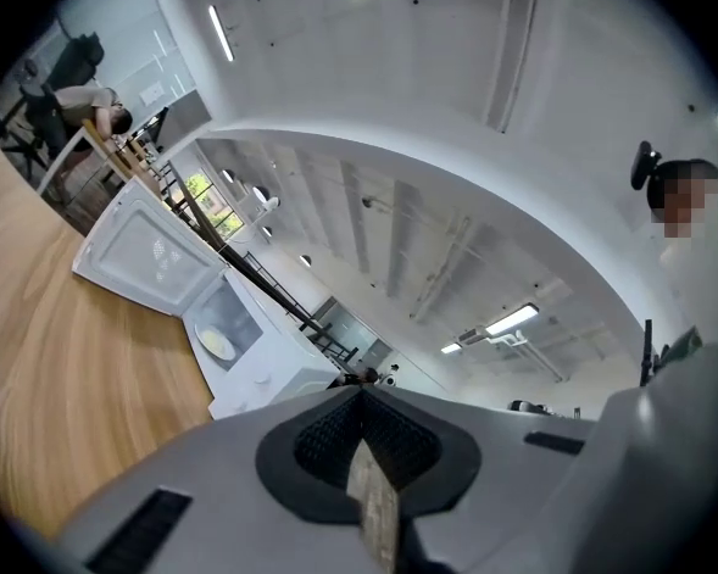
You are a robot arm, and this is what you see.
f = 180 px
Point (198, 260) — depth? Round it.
42 cm.
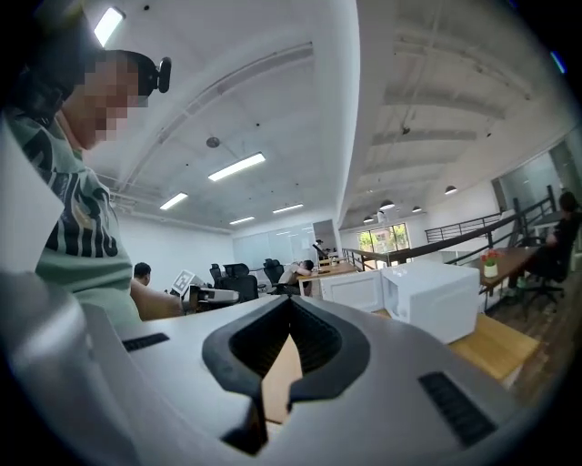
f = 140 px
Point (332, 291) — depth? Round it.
75 cm.
